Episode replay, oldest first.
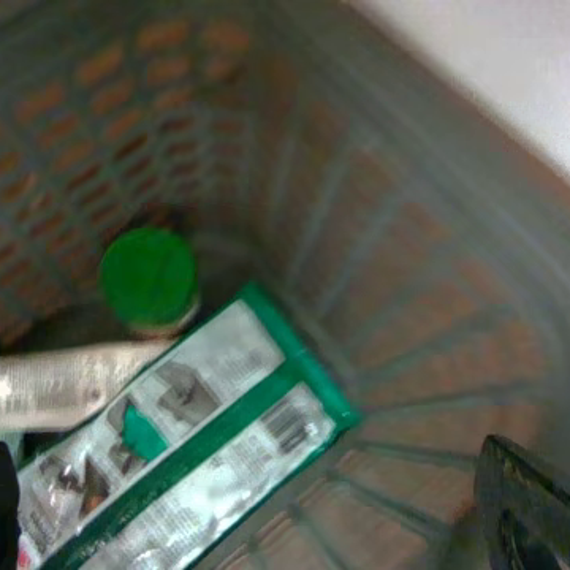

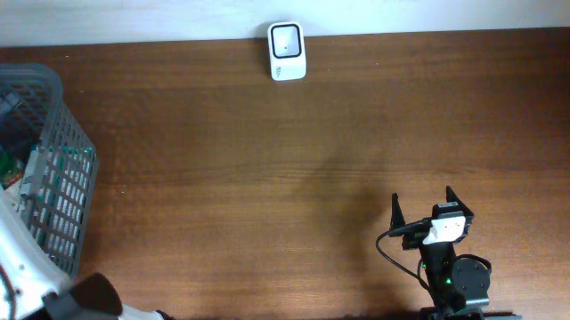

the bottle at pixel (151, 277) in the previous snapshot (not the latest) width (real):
0.07 m.
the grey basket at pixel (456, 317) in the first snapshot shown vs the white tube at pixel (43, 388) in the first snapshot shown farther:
The white tube.
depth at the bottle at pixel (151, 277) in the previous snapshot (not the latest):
0.36 m.
